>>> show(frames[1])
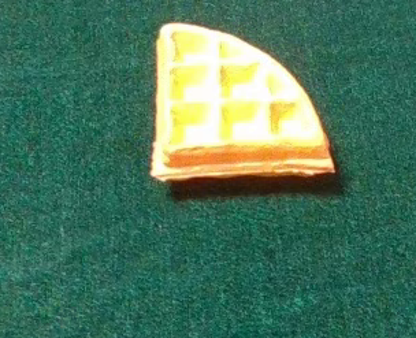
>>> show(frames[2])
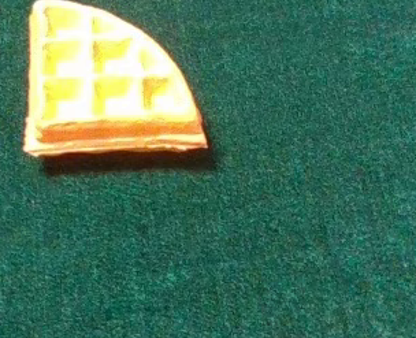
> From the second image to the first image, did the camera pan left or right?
left
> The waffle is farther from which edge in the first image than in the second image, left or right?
left
